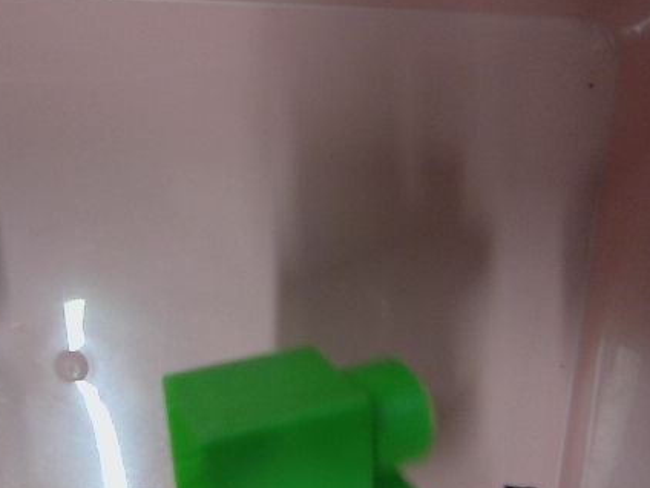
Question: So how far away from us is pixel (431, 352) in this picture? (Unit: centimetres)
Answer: 21.6 cm

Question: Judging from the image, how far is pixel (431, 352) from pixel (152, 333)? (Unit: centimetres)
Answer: 8.5 cm

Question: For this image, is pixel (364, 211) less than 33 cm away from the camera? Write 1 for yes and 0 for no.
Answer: 1

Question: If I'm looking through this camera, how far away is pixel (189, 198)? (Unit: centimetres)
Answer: 21.0 cm

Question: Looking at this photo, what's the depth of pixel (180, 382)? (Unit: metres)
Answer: 0.150 m

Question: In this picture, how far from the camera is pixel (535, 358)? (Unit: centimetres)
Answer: 21.6 cm

